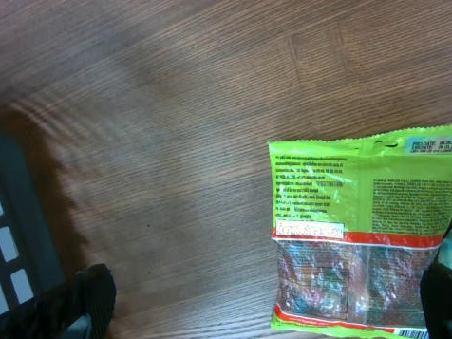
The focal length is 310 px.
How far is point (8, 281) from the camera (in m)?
0.23
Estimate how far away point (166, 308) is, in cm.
28.5
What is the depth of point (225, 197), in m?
0.26
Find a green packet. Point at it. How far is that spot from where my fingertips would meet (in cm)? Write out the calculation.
Where the fingertips would meet: pixel (266, 281), depth ≈ 9.5 cm
Green packet: pixel (367, 189), depth ≈ 22.0 cm
Ahead = object depth − fingertip depth = 22.0 − 9.5 = 12.5 cm
Right of the fingertips ≈ 7.0 cm
Down from the fingertips ≈ -2.1 cm
Straight-line distance = √(ahead² + right² + down²) = √(12.5² + 7.0² + (-2.1)²) = 14.5 cm
